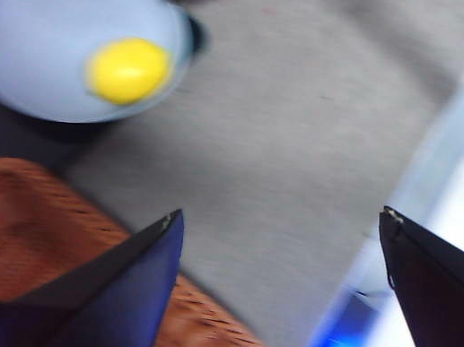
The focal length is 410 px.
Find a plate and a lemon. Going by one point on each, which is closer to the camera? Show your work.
Plate: pixel (43, 21), depth: about 44.4 cm
Lemon: pixel (126, 72), depth: about 38.6 cm
Compare the depths: 38.6 < 44.4
Closer: lemon
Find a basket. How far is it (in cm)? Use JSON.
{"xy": [34, 219], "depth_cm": 35.1}
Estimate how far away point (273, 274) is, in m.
0.395
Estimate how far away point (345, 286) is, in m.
0.406
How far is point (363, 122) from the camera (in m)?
0.488
